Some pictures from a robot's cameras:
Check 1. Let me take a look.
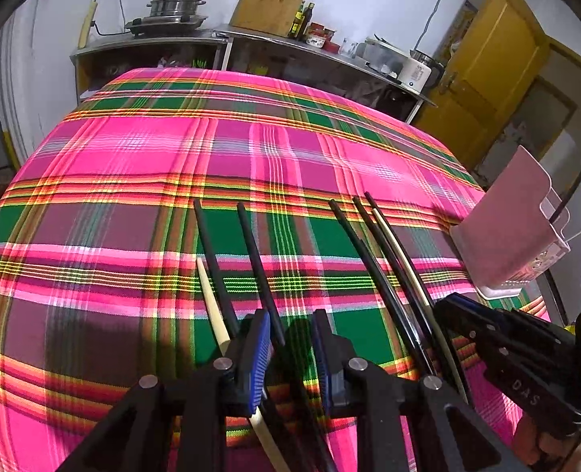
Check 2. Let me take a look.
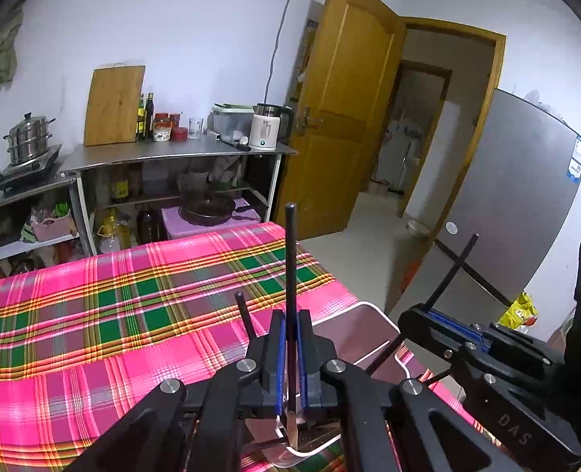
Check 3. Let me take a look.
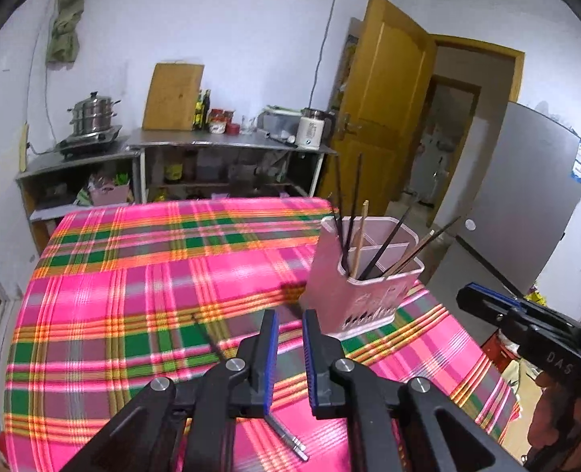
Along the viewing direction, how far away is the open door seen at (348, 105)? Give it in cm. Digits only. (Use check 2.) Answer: 145.2
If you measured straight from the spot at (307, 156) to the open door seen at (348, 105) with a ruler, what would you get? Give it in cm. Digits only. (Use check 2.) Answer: 46.5
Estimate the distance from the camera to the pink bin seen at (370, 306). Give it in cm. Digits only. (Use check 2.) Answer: 24.6
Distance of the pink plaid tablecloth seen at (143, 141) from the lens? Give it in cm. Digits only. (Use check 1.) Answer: 18.5
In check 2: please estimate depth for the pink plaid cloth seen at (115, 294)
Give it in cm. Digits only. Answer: 33.3
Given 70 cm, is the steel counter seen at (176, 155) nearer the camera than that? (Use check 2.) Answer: no
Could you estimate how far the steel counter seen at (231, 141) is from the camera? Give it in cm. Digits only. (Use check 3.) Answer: 121.4
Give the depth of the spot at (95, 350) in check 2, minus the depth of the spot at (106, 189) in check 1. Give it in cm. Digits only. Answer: 9.5
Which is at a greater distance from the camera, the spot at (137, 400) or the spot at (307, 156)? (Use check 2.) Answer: spot at (307, 156)
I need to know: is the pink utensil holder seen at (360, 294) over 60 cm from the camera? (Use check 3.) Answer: no
